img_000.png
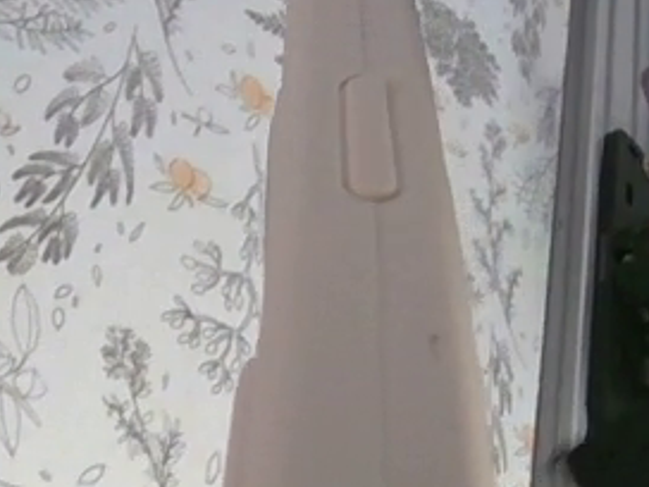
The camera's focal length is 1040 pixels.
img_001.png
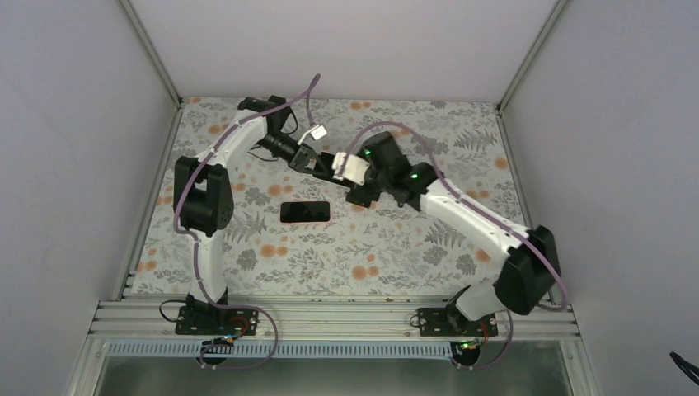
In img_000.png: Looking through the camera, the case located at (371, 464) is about 0.066 meters away.
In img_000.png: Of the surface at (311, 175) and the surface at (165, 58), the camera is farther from the surface at (165, 58).
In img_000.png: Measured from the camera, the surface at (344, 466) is 0.066 meters away.
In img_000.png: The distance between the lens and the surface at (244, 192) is 0.381 meters.
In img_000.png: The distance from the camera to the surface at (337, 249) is 0.080 meters.
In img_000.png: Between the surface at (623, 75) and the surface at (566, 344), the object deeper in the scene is the surface at (623, 75).
